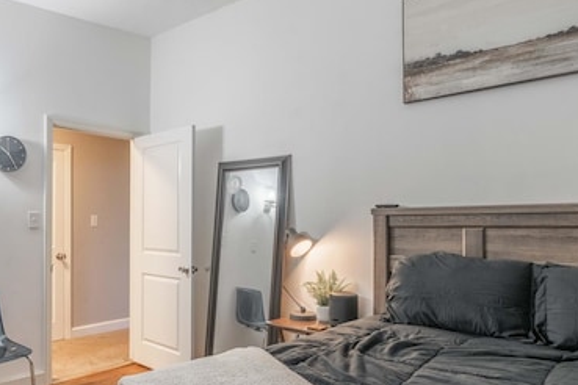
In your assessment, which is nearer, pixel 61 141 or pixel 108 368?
pixel 108 368

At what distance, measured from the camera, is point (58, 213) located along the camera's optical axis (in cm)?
492

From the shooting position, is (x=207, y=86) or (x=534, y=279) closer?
(x=534, y=279)

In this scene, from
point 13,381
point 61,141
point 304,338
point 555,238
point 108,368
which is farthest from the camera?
point 61,141

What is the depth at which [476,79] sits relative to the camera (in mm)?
2576

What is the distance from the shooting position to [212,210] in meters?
3.80

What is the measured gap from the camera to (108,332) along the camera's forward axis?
201 inches

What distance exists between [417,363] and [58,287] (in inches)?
170

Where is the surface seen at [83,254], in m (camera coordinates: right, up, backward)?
(-2.20, -0.66, -4.97)

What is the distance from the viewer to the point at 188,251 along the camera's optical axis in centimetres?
356

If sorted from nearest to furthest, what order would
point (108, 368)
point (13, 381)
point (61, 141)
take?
point (13, 381), point (108, 368), point (61, 141)

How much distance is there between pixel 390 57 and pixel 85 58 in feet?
7.70

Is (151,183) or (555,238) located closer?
(555,238)

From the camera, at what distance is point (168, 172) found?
3.77m

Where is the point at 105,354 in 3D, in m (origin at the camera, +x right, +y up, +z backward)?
(-1.68, -1.48, -4.20)

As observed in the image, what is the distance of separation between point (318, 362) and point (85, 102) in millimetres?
3032

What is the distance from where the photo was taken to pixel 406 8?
2836mm

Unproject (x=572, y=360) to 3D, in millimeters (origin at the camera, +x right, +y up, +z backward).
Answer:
(924, -559, -1680)

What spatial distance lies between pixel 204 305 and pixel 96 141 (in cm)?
244

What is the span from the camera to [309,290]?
296 cm

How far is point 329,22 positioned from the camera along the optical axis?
10.4 feet

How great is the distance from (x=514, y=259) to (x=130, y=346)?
3044 millimetres

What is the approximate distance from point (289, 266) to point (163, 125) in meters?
1.73
